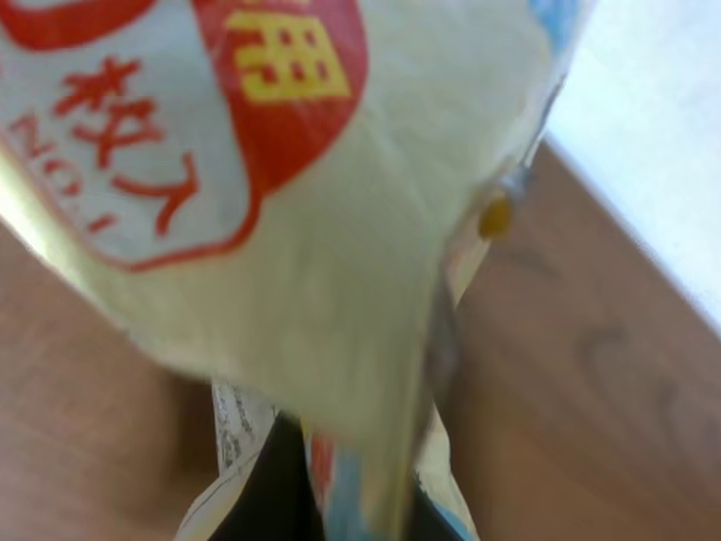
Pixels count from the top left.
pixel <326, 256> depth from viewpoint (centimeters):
19.5
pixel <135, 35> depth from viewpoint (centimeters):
16.2
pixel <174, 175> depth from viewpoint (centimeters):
16.5
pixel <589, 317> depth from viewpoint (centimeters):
30.5
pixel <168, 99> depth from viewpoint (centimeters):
16.6
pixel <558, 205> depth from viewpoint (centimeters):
29.1
